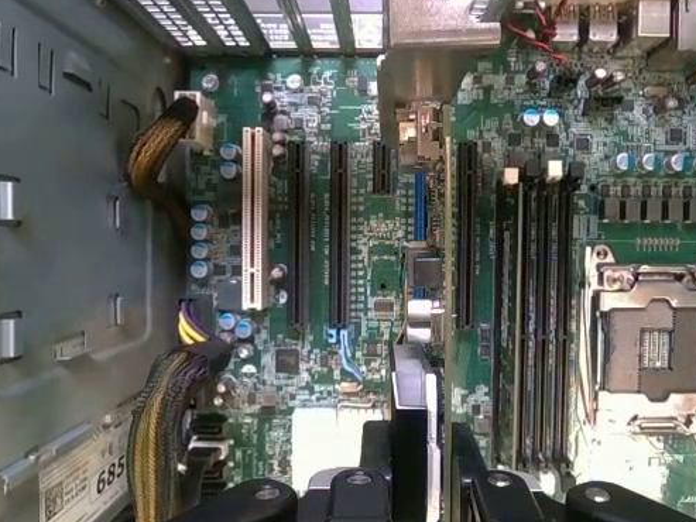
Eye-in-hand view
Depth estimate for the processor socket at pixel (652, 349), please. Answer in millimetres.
That's 266 millimetres.

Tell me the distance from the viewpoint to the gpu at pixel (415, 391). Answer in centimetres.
14.3 centimetres from the camera.

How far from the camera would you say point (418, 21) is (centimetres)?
Roughly 12.3 centimetres.

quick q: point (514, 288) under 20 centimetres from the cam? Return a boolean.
False

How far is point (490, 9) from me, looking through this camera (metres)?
Its depth is about 0.216 metres.

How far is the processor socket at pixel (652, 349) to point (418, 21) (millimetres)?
Approximately 219 millimetres.

